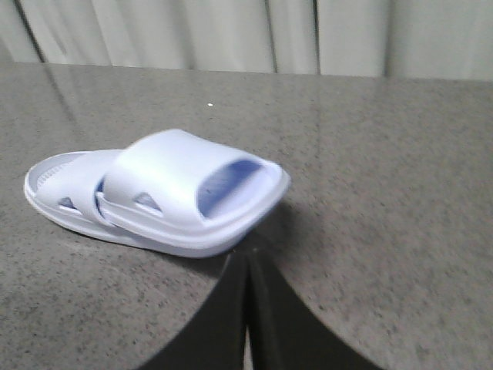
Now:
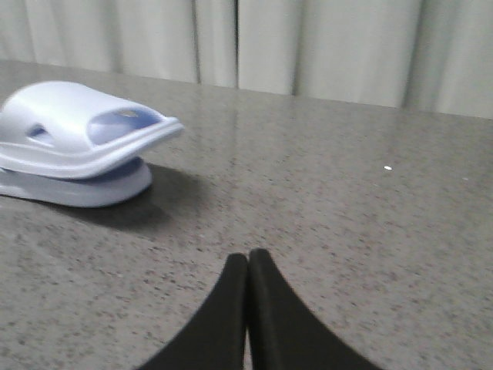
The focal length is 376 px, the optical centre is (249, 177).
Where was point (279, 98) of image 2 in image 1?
[370, 83]
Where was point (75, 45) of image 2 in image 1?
[147, 46]
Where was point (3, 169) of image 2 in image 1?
[114, 225]
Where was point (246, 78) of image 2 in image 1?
[329, 62]
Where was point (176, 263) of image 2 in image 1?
hidden
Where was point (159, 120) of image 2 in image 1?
[261, 165]
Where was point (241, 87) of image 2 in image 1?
[324, 73]
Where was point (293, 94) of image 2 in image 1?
[386, 75]
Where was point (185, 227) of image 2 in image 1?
[300, 278]
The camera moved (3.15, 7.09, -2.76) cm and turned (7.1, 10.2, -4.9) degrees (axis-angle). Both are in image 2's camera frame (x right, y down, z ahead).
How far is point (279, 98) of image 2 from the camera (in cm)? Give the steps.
In image 1: (370, 83)
Lens distortion: small
With the camera's turn undone = (370, 83) rotated by (-7.1, -10.2, 4.9) degrees = (303, 141)
Shift in y = 141 − 98 = 43 px
Pixels from centre = 141 − 177 = -36 px
Depth = (focal length × move down − pixels from centre × move ahead) ÷ shift = (376 × 7.09 − (-36) × (-2.76)) ÷ 43 = (2665.84 − 99.36) ÷ 43 = 2566.48 ÷ 43 = 59.7 cm
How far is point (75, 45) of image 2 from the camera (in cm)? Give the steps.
In image 1: (147, 46)
Lens distortion: small
With the camera's turn undone = (147, 46) rotated by (-7.1, -10.2, 4.9) degrees = (86, 79)
Shift in y = 79 − 45 = 34 px
Pixels from centre = 79 − 177 = -98 px
Depth = (focal length × move down − pixels from centre × move ahead) ÷ shift = (376 × 7.09 − (-98) × (-2.76)) ÷ 34 = (2665.84 − 270.48) ÷ 34 = 2395.36 ÷ 34 = 70.5 cm
